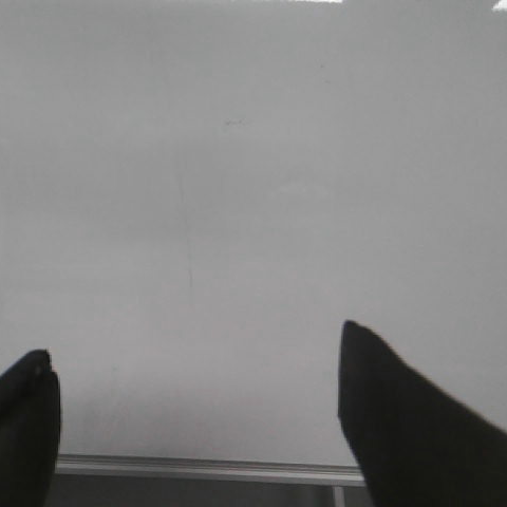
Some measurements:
Which direction, left or right, aligns the end effector with the board seen at (173, 157)? Reply in plain English.

In this image, the board seen at (173, 157) sits on the gripper's left.

In this picture, how far from the camera is the board seen at (173, 157) (millimetres)? Reply in plain English.

From the look of it, the board seen at (173, 157) is 290mm from the camera.

